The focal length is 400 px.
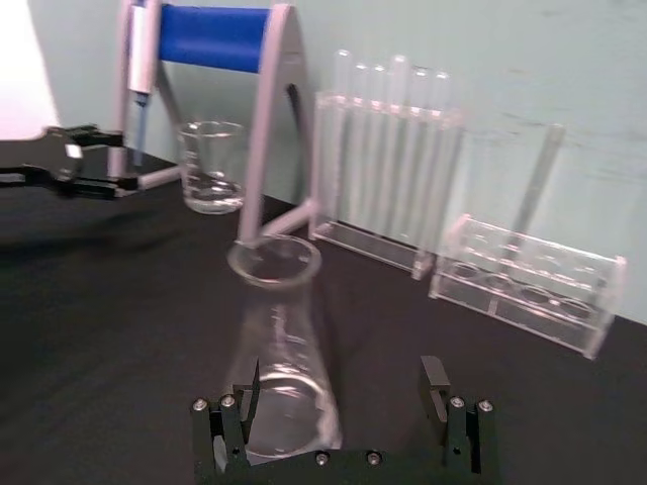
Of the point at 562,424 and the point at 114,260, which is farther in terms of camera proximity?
the point at 114,260

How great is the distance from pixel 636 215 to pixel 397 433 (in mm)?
310

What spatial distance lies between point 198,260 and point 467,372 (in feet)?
1.039

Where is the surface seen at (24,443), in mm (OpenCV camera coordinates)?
(-198, 134, 264)

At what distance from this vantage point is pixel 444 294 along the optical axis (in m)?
0.431

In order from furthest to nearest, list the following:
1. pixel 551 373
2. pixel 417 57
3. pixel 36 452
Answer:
1. pixel 417 57
2. pixel 551 373
3. pixel 36 452

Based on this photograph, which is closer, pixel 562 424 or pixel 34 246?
pixel 562 424

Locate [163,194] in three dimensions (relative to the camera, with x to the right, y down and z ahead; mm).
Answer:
(-252, -78, 635)

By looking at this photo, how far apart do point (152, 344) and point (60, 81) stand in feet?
2.883

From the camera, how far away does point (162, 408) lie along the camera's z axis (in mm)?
294

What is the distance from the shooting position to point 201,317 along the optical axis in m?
0.387

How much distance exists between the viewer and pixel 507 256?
1.482ft

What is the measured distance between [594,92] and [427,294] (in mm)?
248

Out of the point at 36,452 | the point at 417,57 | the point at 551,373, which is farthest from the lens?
the point at 417,57

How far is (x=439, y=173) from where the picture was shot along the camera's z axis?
0.449 m

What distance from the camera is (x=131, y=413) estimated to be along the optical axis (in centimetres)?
28.8

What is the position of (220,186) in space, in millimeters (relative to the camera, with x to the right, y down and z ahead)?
(-147, -83, 584)

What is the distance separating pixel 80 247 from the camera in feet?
1.596

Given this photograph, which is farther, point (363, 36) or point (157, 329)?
point (363, 36)

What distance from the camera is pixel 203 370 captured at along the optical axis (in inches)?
12.92

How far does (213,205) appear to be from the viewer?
22.83 inches

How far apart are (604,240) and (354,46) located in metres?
0.350

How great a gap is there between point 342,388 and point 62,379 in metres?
0.222
